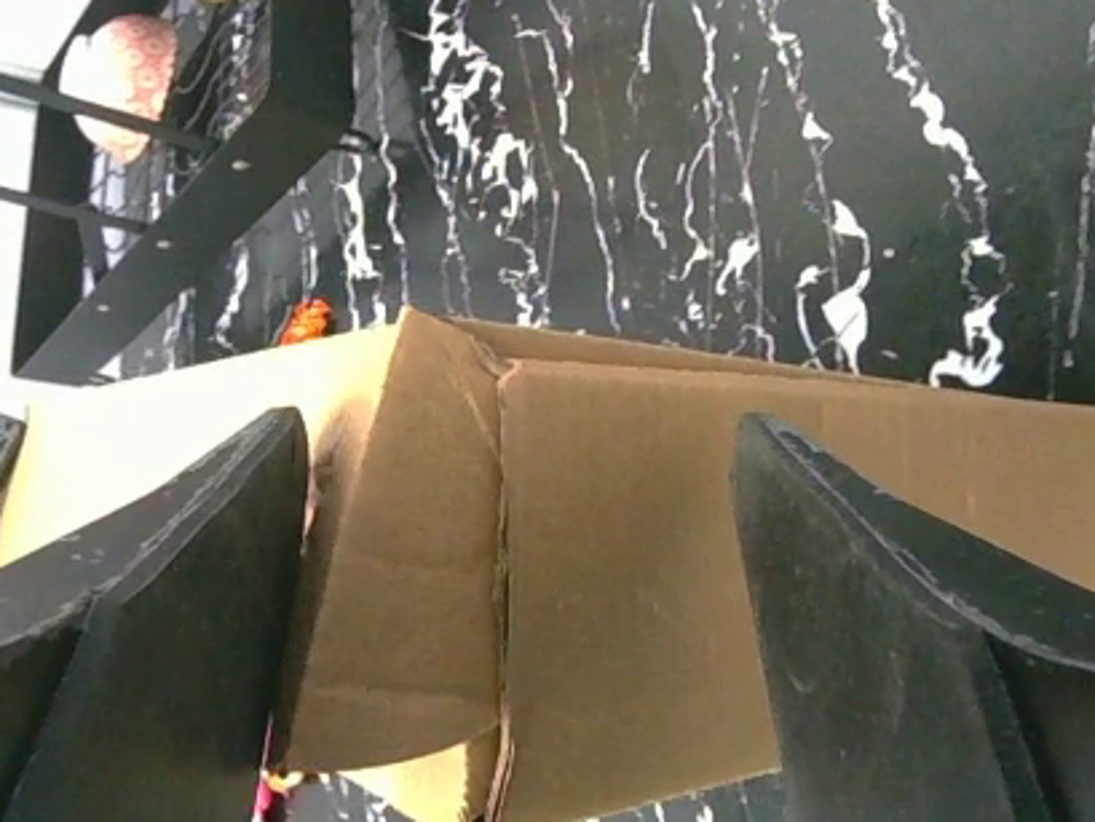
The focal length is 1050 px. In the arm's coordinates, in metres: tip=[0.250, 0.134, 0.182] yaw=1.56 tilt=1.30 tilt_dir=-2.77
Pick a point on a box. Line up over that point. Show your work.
Box: pixel (526, 654)
Spot straight below the gripper: (520, 440)
Error right in the picture ≈ 0.003 m
Error up in the picture ≈ -0.029 m
Picture right, in the arm's axes = (cos(yaw), sin(yaw)) = (cos(1.56), sin(1.56)) = (0.011, 1.000)
Picture up, in the arm's axes = (-sin(yaw), cos(yaw)) = (-1.000, 0.011)
Move = error right * picture right + error up * picture up = 0.003 * (0.011, 1.000) + (-0.029) * (-1.000, 0.011) = (0.029, 0.003) m
Goal = tip + move = (0.250, 0.134) + (0.029, 0.003) = (0.279, 0.137) m
Distance to move = sqrt(0.029^2 + 0.003^2) = 0.029 m
Lined up before the move (within 0.02 m)? 0.029 >= 0.02, so no
